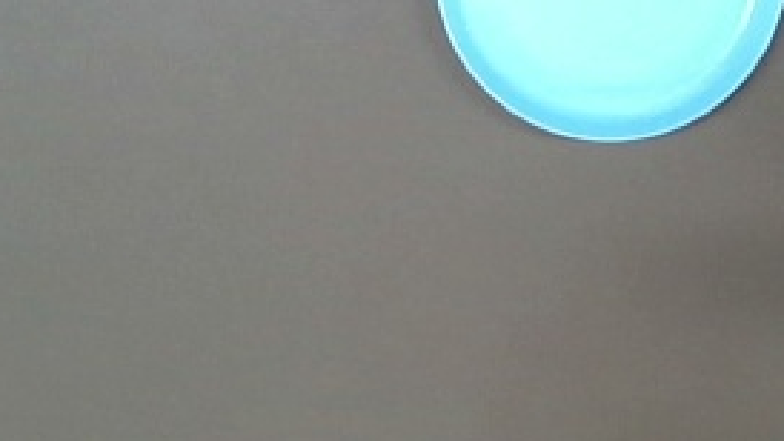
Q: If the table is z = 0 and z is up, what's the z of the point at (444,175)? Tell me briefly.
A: It's 0 millimeters up.
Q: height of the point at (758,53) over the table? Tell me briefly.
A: It's 16 millimeters up.
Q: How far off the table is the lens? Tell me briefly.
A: The camera is at 604 millimeters.
